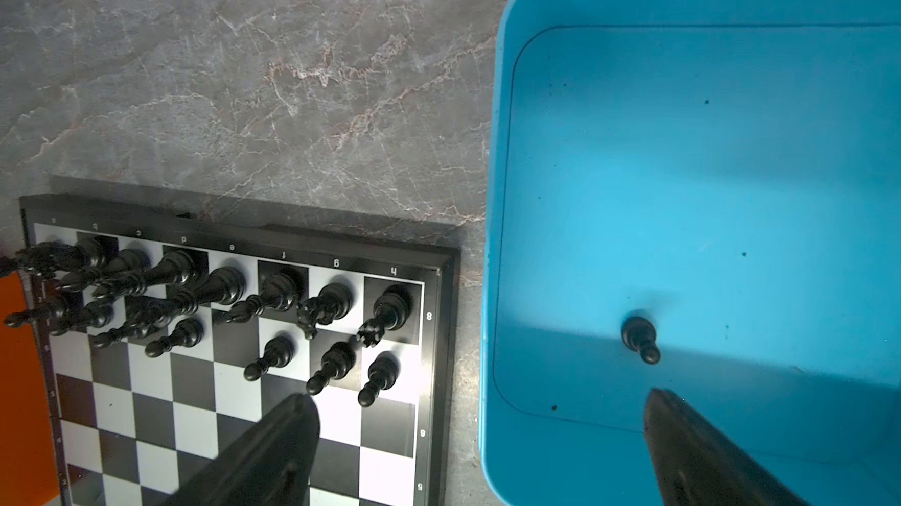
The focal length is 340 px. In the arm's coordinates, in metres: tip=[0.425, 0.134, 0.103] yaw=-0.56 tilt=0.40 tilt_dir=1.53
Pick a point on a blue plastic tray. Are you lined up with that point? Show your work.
Blue plastic tray: at (737, 152)
Going straight down, the gripper lands at: (493, 352)
Gap right in the picture ≈ 0.100 m
Gap up in the picture ≈ 0.068 m
Picture right, in the arm's axes = (cos(yaw), sin(yaw)) = (cos(-0.56), sin(-0.56)) = (0.847, -0.531)
Picture up, in the arm's axes = (-sin(yaw), cos(yaw)) = (0.531, 0.847)
Move = gap right × picture right + gap up × picture up = 0.100 × (0.847, -0.531) + 0.068 × (0.531, 0.847) = (0.121, 0.004) m
Goal = tip + move = (0.425, 0.134) + (0.121, 0.004) = (0.546, 0.138) m
Length of the move = √(0.121² + 0.004²) = 0.121 m
Lined up (within 0.02 m)? 0.121 ≥ 0.02, so no
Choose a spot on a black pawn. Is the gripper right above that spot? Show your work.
Black pawn: at (277, 354)
Going straight down, the gripper lands at: (493, 352)
Gap right in the picture ≈ -0.122 m
Gap up in the picture ≈ -0.032 m
Picture right, in the arm's axes = (cos(yaw), sin(yaw)) = (cos(-0.56), sin(-0.56)) = (0.847, -0.531)
Picture up, in the arm's axes = (-sin(yaw), cos(yaw)) = (0.531, 0.847)
Move = gap right × picture right + gap up × picture up = -0.122 × (0.847, -0.531) + (-0.032) × (0.531, 0.847) = (-0.120, 0.038) m
Goal = tip + move = (0.425, 0.134) + (-0.120, 0.038) = (0.305, 0.172) m
Length of the move = √((-0.120)² + 0.038²) = 0.126 m
Lined up (within 0.02 m)? 0.126 ≥ 0.02, so no
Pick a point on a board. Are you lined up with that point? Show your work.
Board: at (144, 415)
Going straight down, the gripper lands at: (493, 352)
Gap right in the picture ≈ -0.232 m
Gap up in the picture ≈ -0.086 m
Picture right, in the arm's axes = (cos(yaw), sin(yaw)) = (cos(-0.56), sin(-0.56)) = (0.847, -0.531)
Picture up, in the arm's axes = (-sin(yaw), cos(yaw)) = (0.531, 0.847)
Move = gap right × picture right + gap up × picture up = -0.232 × (0.847, -0.531) + (-0.086) × (0.531, 0.847) = (-0.242, 0.050) m
Goal = tip + move = (0.425, 0.134) + (-0.242, 0.050) = (0.183, 0.184) m
Length of the move = √((-0.242)² + 0.050²) = 0.247 m
Lined up (within 0.02 m)? 0.247 ≥ 0.02, so no
